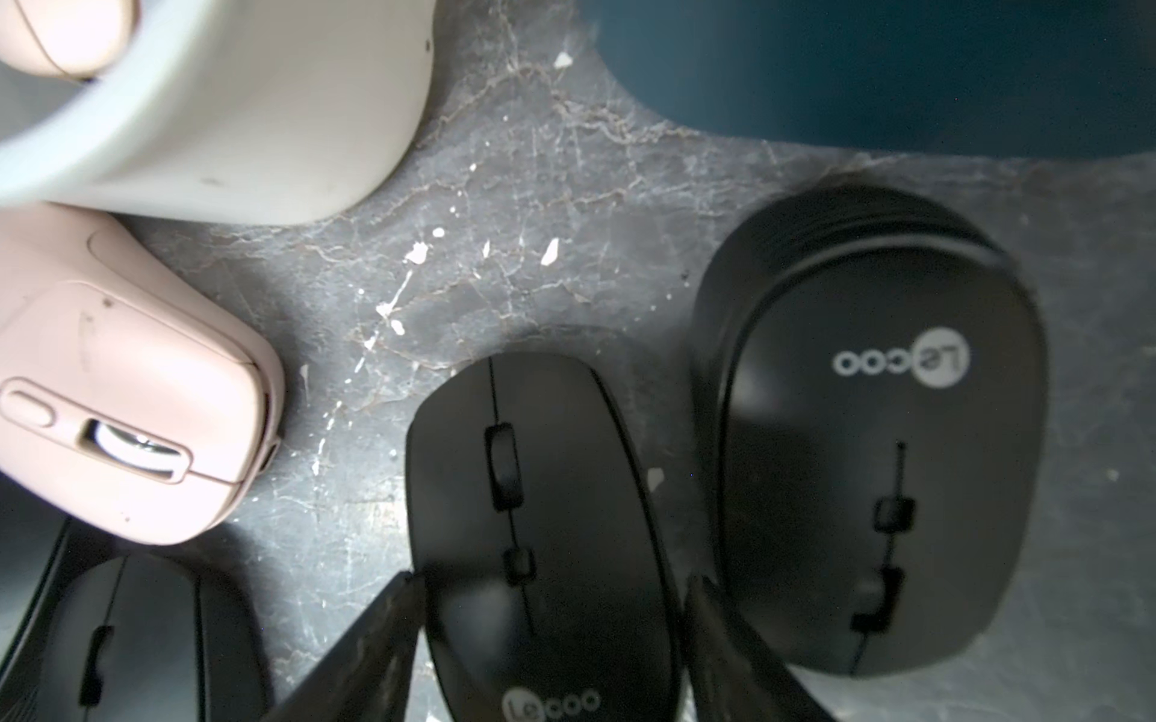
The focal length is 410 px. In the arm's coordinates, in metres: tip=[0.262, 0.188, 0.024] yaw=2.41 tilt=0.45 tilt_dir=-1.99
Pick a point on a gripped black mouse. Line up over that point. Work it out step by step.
Gripped black mouse: pixel (531, 500)
Going straight down, the gripper lands at: (559, 591)
Gap right in the picture ≈ -0.005 m
Gap up in the picture ≈ 0.022 m
Picture right, in the arm's axes = (cos(yaw), sin(yaw)) = (cos(2.41), sin(2.41)) = (-0.744, 0.668)
Picture up, in the arm's axes = (-sin(yaw), cos(yaw)) = (-0.668, -0.744)
Move = gap right × picture right + gap up × picture up = -0.005 × (-0.744, 0.668) + 0.022 × (-0.668, -0.744) = (-0.011, -0.020) m
Target = tip + move = (0.262, 0.188) + (-0.011, -0.020) = (0.251, 0.168) m
Distance to move = √((-0.011)² + (-0.020)²) = 0.023 m
Lined up to begin with (within 0.02 m)? 0.023 ≥ 0.02, so no
